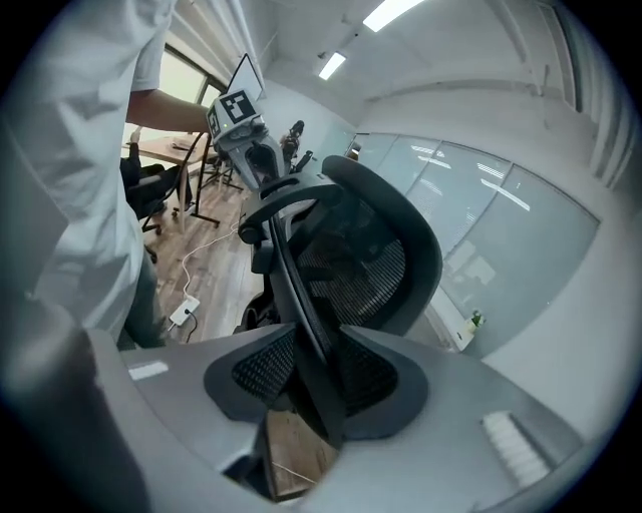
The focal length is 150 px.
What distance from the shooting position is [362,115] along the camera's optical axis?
11.266 ft

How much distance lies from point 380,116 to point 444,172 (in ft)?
8.621

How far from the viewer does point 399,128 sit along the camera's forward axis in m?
2.211

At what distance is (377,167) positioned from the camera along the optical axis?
8.649 feet

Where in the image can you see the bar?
(296,281)

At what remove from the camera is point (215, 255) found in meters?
1.214

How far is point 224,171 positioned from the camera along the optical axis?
1.847 meters

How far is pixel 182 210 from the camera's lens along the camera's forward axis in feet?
3.576

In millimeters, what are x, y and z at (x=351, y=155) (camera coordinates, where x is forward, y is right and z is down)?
(3660, 893, -2638)

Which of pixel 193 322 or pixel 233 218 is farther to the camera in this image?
pixel 233 218

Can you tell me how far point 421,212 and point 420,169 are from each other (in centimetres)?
69.6

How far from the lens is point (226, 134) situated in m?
0.211

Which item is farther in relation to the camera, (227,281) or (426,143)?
(426,143)

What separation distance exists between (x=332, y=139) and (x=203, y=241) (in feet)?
14.187

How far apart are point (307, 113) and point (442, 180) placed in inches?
149.02

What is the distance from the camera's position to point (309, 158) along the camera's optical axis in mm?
3636

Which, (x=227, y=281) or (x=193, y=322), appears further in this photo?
(x=227, y=281)

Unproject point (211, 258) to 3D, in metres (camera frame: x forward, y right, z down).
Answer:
(1.180, -0.946, 0.043)
